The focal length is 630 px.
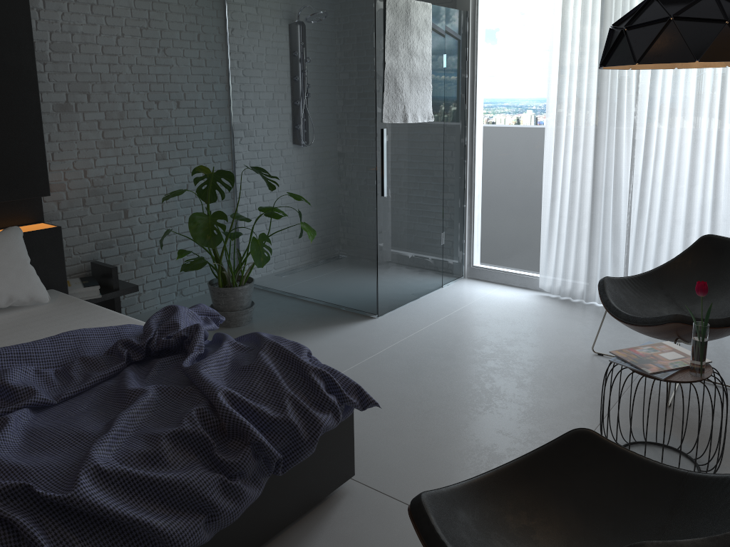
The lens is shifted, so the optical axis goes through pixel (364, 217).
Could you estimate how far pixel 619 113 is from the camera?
13.6ft

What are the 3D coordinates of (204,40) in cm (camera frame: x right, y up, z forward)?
(-117, 129, 459)

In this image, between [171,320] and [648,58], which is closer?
[648,58]

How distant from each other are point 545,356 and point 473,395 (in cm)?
68

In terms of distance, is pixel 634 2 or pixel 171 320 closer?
pixel 171 320

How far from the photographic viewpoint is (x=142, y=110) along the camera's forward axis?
14.0 feet

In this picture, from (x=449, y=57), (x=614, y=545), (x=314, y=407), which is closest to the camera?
(x=614, y=545)

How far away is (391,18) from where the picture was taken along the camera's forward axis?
4.00 metres

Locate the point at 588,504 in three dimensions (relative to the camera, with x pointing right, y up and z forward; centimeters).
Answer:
(64, -82, 179)

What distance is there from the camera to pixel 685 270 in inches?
140

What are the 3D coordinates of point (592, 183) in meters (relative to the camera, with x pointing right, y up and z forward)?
(1.56, 0.23, 4.32)

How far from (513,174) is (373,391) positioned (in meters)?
2.32

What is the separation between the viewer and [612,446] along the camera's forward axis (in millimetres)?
1874

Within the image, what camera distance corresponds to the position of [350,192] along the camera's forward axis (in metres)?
4.24

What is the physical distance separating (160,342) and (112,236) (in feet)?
6.95

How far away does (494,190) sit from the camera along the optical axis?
4.97 meters

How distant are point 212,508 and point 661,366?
1.71 metres

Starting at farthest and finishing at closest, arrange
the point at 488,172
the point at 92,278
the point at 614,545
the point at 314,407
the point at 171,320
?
the point at 488,172 → the point at 92,278 → the point at 171,320 → the point at 314,407 → the point at 614,545

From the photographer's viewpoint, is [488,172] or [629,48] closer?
[629,48]

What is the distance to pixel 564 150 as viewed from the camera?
443 cm

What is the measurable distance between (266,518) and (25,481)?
79 cm

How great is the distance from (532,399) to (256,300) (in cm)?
229

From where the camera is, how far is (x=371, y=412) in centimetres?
299
